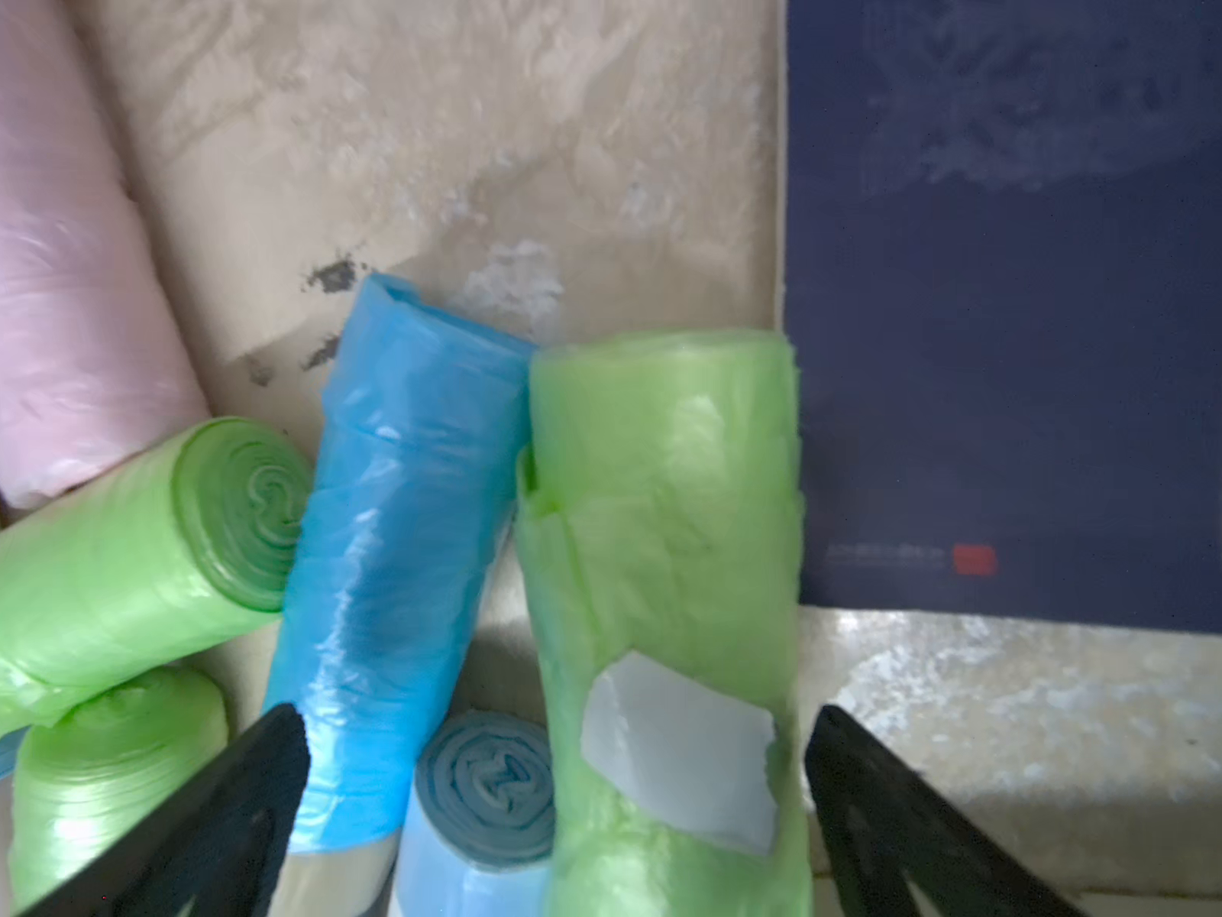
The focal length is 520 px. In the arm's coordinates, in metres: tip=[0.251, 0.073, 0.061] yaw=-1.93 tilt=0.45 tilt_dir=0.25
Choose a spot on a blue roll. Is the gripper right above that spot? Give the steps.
Blue roll: at (425, 409)
Spot straight below the gripper: (561, 745)
Offset right in the picture: about -0.033 m
Offset up in the picture: about 0.058 m
Picture right, in the arm's axes = (cos(yaw), sin(yaw)) = (cos(-1.93), sin(-1.93)) = (-0.352, -0.936)
Picture up, in the arm's axes = (-sin(yaw), cos(yaw)) = (0.936, -0.352)
Move = offset right * picture right + offset up * picture up = -0.033 * (-0.352, -0.936) + 0.058 * (0.936, -0.352) = (0.066, 0.010) m
New position = tip + move = (0.251, 0.073) + (0.066, 0.010) = (0.317, 0.083) m
Length of the move = sqrt(0.066^2 + 0.010^2) = 0.067 m
Lined up (within 0.02 m)? 0.067 >= 0.02, so no
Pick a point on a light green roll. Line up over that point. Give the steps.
Light green roll: at (100, 766)
Spot straight below the gripper: (561, 745)
Offset right in the picture: about -0.136 m
Offset up in the picture: about -0.035 m
Picture right, in the arm's axes = (cos(yaw), sin(yaw)) = (cos(-1.93), sin(-1.93)) = (-0.352, -0.936)
Picture up, in the arm's axes = (-sin(yaw), cos(yaw)) = (0.936, -0.352)
Move = offset right * picture right + offset up * picture up = -0.136 * (-0.352, -0.936) + (-0.035) * (0.936, -0.352) = (0.015, 0.140) m
New position = tip + move = (0.251, 0.073) + (0.015, 0.140) = (0.266, 0.213) m
Length of the move = sqrt(0.015^2 + 0.140^2) = 0.141 m
Already lined up (within 0.02 m)? 0.141 >= 0.02, so no
